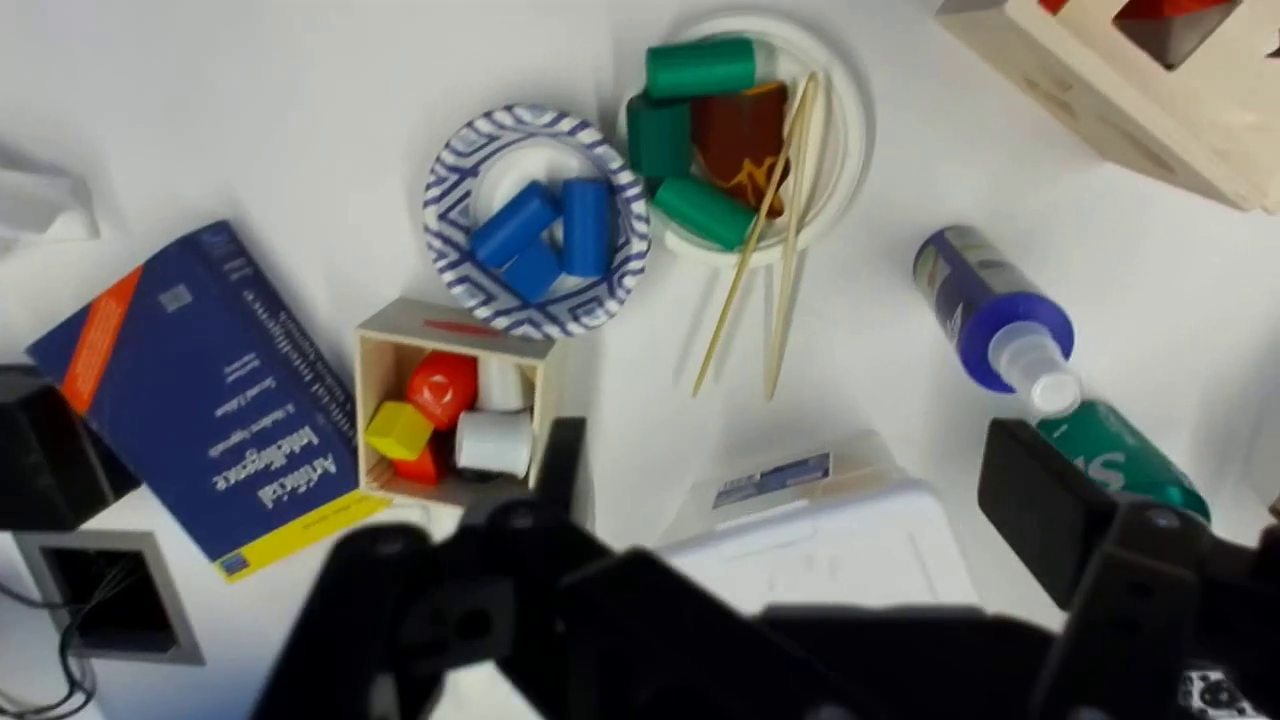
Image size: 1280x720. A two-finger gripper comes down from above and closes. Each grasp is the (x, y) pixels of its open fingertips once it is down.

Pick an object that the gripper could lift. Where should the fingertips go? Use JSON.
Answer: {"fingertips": [[941, 374], [1106, 320]]}

